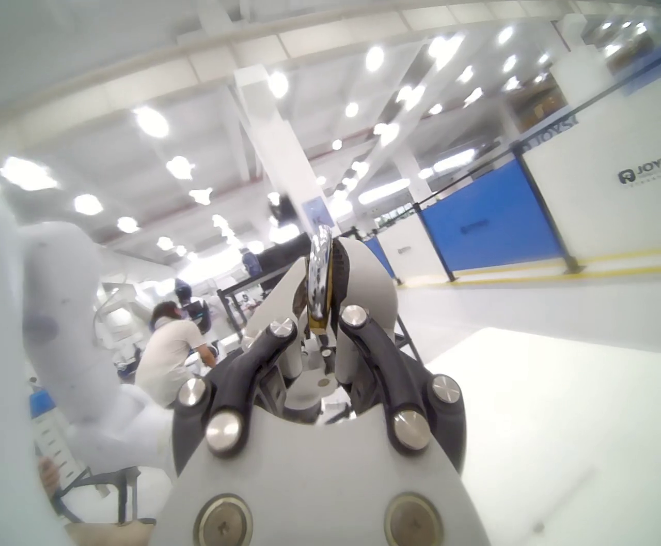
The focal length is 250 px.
- the spot at pixel [545, 289] vs the spot at pixel [530, 113] nearer camera: the spot at pixel [545, 289]
- lens-to-spot at pixel [265, 188] distance: 552 cm
- farther from camera (the spot at pixel [157, 28] vs the spot at pixel [125, 267]): the spot at pixel [125, 267]
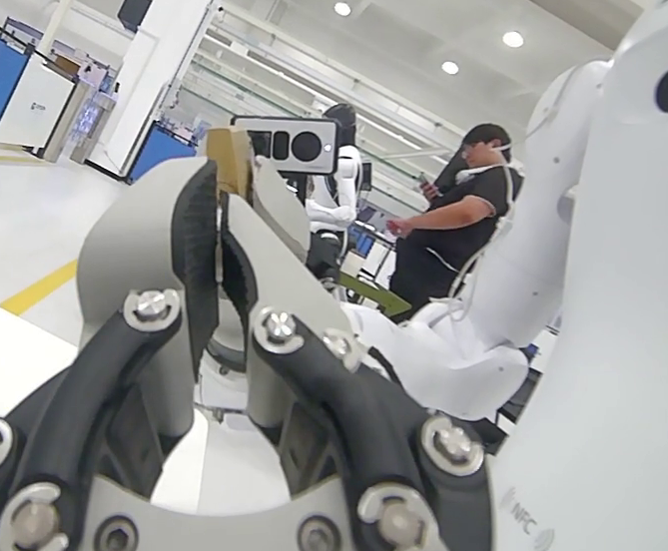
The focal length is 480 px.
- the spot at pixel [604, 35] vs the spot at pixel [104, 167] nearer camera: the spot at pixel [104, 167]
- lens-to-spot at pixel [65, 512] distance: 7 cm
- farther from camera (the spot at pixel [570, 362] vs the spot at pixel [239, 78]): the spot at pixel [239, 78]
